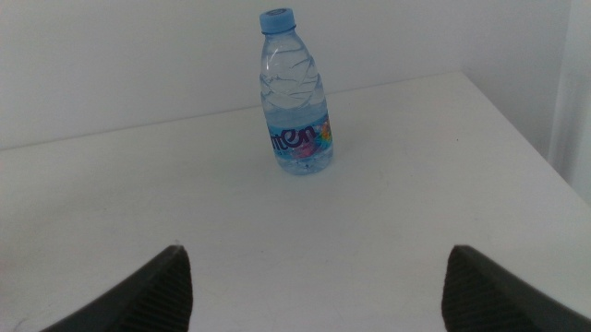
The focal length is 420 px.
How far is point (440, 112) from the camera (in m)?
0.53
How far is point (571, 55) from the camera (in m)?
0.60
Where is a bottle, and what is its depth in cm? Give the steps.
Location: (292, 91)
Edge pixels: (261, 98), (322, 85)
Apparent size = sqrt((322 - 261)^2 + (98 - 85)^2) = 62 px
Real size ≈ 6.3 cm
Depth = focal length * real size / apparent size = 420 * 6.3 / 62 = 42.7 cm
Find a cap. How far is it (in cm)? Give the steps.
Location: (278, 21)
Edge pixels: (260, 24), (293, 17)
Apparent size = sqrt((293 - 260)^2 + (24 - 17)^2) = 34 px
Real size ≈ 3.0 cm
Depth = focal length * real size / apparent size = 420 * 3.0 / 34 = 37.1 cm
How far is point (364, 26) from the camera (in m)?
0.59
